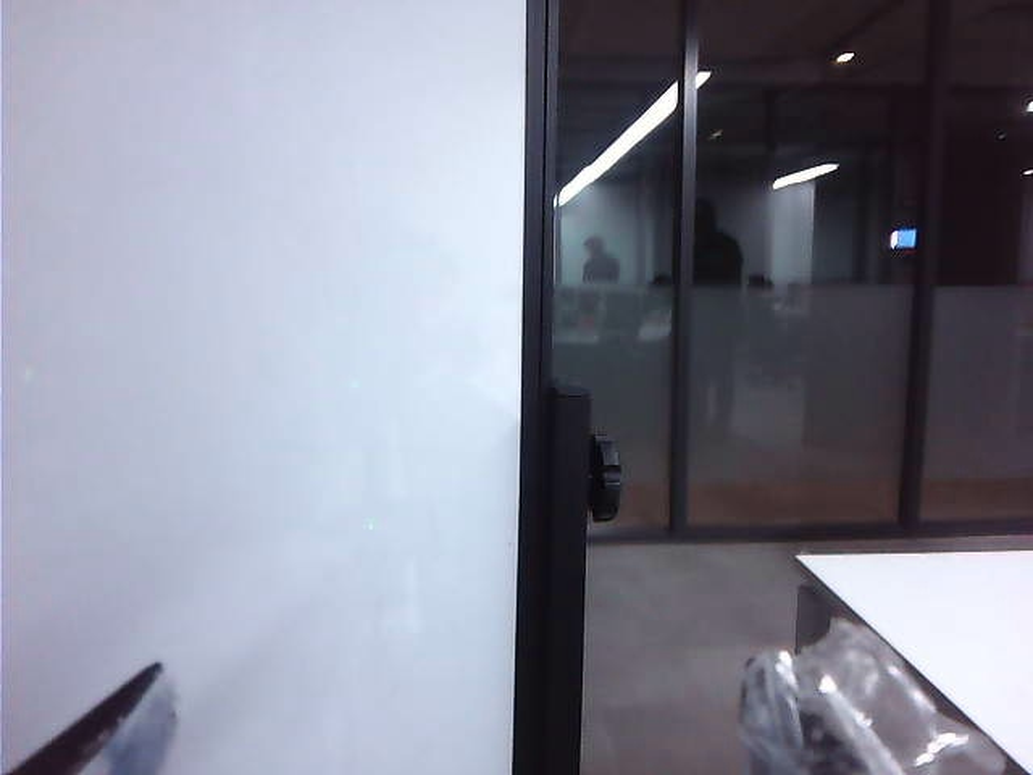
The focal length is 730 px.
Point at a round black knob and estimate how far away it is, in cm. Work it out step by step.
Position in the image: (602, 477)
Opposite edges: (604, 522), (606, 435)
Apparent size = √((606 - 604)² + (522 - 435)²) = 87 px
Real size ≈ 5.0 cm
Depth = focal length × real size / apparent size = 730 × 5.0 / 87 = 42.0 cm
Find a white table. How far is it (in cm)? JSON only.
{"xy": [935, 622], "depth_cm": 100.1}
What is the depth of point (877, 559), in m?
1.223
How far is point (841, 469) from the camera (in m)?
2.797
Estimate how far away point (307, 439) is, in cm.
39.5
